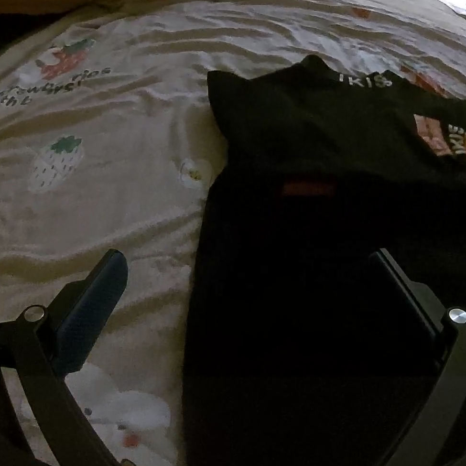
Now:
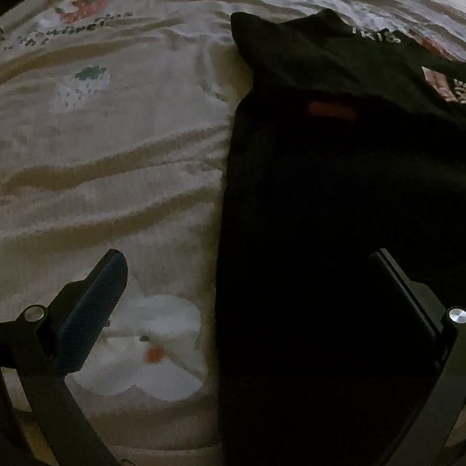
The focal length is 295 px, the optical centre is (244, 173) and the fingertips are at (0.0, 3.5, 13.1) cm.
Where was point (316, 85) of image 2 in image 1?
[291, 162]
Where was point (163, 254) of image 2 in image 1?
[134, 355]
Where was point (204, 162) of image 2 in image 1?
[173, 257]
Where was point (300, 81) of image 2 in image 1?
[274, 159]
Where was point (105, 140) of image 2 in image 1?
[78, 230]
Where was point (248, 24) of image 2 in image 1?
[223, 89]
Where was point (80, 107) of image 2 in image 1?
[55, 187]
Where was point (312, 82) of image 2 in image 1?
[288, 159]
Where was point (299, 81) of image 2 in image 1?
[273, 158]
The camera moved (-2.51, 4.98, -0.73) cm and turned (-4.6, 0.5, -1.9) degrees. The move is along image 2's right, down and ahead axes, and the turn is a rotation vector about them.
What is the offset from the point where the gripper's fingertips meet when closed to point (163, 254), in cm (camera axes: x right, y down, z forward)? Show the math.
In image 1: (134, 355)
Lens distortion: too large to triangulate
Depth by eye ~ 16.0 cm
Right of the camera ~ -4.7 cm
Down from the camera ~ 4.7 cm
From the fingertips = (right, down, depth) - fingertips = (-4.7, 4.7, 16.0) - (0.0, 3.5, 13.1) = (-4.7, 1.2, 2.9) cm
Would closing now pinch that exact spot? no
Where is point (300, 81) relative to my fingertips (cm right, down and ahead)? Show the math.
In image 1: (274, 159)
Lens distortion: too large to triangulate
Depth by eye ~ 24.5 cm
Right of the camera ~ 4.8 cm
Down from the camera ~ -8.0 cm
From the fingertips = (right, down, depth) - fingertips = (4.8, -8.0, 24.5) - (0.0, 3.5, 13.1) = (4.8, -11.5, 11.4) cm
Would closing now pinch that exact spot? no
